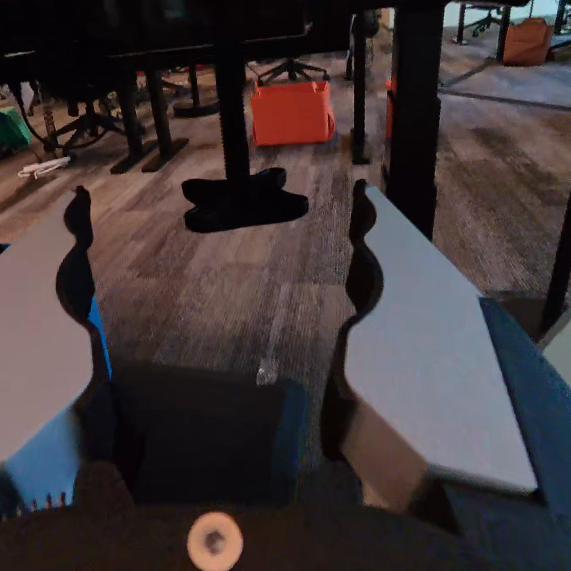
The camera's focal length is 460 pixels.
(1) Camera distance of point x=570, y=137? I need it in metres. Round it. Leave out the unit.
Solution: 2.21
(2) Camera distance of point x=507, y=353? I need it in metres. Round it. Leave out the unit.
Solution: 0.09
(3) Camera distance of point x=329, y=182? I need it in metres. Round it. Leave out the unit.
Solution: 1.92
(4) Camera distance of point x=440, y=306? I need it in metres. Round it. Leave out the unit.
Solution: 0.09
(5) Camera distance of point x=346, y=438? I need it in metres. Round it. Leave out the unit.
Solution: 0.08
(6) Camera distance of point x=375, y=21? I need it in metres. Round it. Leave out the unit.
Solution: 2.90
